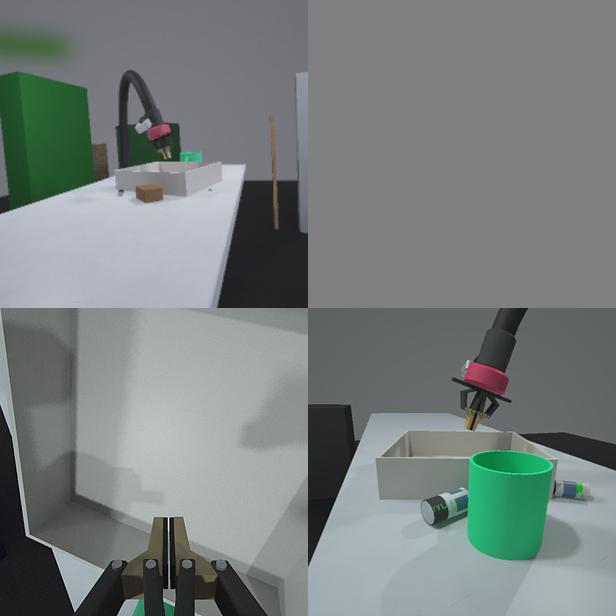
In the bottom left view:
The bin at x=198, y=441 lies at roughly 20.0 cm from the camera.
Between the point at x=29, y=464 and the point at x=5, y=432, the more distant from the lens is the point at x=5, y=432.
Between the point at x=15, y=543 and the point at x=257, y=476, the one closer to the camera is the point at x=257, y=476.
